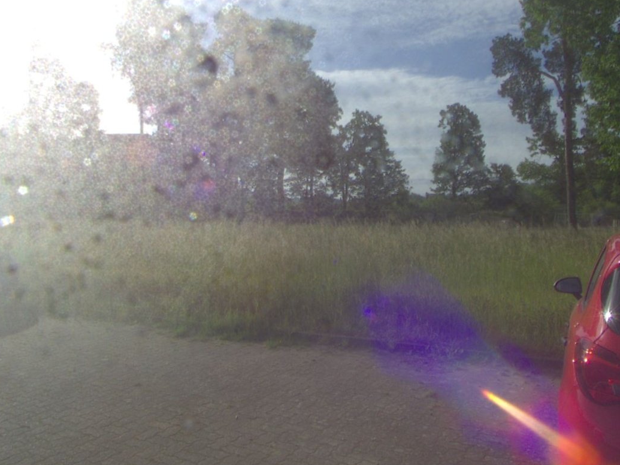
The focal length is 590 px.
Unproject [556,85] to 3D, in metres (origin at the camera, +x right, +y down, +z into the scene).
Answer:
(17.16, -9.89, 41.87)

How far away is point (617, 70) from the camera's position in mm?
24275

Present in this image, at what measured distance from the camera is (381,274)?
827 centimetres

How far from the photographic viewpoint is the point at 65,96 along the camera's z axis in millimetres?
68217

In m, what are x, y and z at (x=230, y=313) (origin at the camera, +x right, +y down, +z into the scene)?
(-1.07, 1.04, 7.91)

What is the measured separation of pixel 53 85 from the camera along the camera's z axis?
71.6 metres

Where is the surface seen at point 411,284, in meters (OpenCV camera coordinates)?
(1.61, 0.79, 9.60)

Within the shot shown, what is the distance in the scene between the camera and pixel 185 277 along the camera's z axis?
10.00m

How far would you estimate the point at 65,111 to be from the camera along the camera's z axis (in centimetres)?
6983

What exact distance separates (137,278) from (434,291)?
5.04m

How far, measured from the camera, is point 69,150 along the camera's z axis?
66.2 meters

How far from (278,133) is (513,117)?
22.5 metres

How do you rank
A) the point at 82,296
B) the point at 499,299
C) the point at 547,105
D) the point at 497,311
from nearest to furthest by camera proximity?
1. the point at 497,311
2. the point at 499,299
3. the point at 82,296
4. the point at 547,105

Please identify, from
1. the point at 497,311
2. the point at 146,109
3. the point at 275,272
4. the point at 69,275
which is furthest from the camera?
the point at 146,109

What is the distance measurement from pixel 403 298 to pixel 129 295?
15.0 ft

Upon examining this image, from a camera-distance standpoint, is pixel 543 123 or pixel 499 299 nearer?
pixel 499 299

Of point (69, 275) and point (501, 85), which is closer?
point (69, 275)

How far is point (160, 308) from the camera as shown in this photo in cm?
872

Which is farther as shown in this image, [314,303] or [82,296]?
[82,296]

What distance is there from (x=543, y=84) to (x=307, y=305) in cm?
4247

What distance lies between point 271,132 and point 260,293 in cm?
5066

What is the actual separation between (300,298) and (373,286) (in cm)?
103

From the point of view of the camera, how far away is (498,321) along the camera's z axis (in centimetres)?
727
